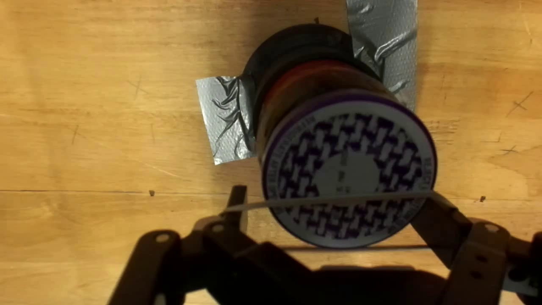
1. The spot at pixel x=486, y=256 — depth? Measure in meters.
It's about 0.093 meters away.
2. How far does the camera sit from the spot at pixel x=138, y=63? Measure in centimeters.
22.9 centimeters from the camera.
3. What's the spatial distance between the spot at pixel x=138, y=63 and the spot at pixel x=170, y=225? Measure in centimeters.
Roughly 14.3 centimeters in a straight line.
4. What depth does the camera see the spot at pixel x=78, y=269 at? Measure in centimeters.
Somewhere near 30.4 centimeters.
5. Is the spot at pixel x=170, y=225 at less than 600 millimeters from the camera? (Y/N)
Y
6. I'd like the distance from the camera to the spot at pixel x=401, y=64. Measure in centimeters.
The camera is 23.1 centimeters from the spot at pixel x=401, y=64.
